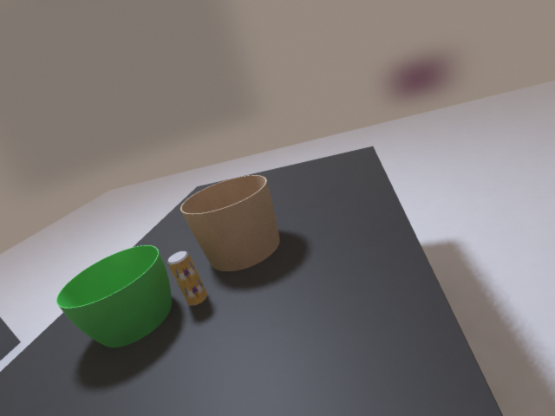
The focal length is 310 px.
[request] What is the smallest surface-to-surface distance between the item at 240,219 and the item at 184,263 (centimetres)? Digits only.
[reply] 7.8
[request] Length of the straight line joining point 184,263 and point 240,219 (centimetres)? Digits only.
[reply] 17.4
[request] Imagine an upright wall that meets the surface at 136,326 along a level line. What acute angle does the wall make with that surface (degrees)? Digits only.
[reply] 15
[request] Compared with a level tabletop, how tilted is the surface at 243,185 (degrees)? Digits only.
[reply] 87
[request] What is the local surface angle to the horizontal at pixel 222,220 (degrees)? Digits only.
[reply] 87
